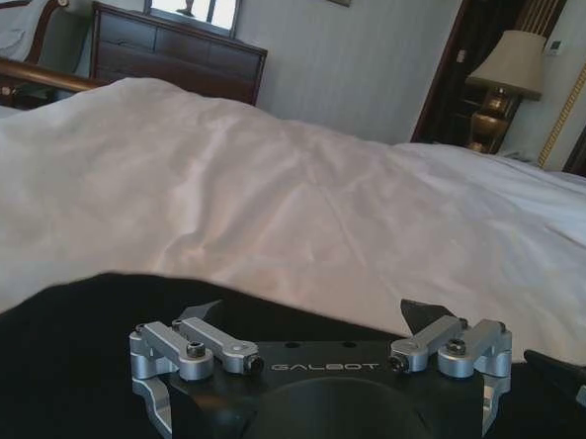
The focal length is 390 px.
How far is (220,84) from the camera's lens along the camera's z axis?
2792 millimetres

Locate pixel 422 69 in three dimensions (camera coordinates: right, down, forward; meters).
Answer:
(1.164, -1.347, 3.494)

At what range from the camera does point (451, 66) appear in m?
3.386

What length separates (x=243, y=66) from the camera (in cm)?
277.0

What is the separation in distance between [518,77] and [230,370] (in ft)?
8.364

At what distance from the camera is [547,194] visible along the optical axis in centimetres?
96.6

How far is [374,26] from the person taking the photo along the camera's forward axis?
327.9 centimetres

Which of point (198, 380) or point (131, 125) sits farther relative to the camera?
point (131, 125)

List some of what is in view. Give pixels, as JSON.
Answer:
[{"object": "black cloth", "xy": [63, 352]}]

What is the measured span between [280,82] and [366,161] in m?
2.554

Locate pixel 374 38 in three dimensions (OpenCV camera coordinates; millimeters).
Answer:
(692, -1550, 3318)

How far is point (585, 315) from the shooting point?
484 mm

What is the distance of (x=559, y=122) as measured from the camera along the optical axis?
7.092 ft

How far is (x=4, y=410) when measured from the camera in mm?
176

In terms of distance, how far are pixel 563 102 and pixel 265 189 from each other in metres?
2.329

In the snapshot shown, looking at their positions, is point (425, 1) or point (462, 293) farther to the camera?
point (425, 1)

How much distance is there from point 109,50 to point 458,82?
280.6 cm

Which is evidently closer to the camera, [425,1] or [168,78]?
[168,78]
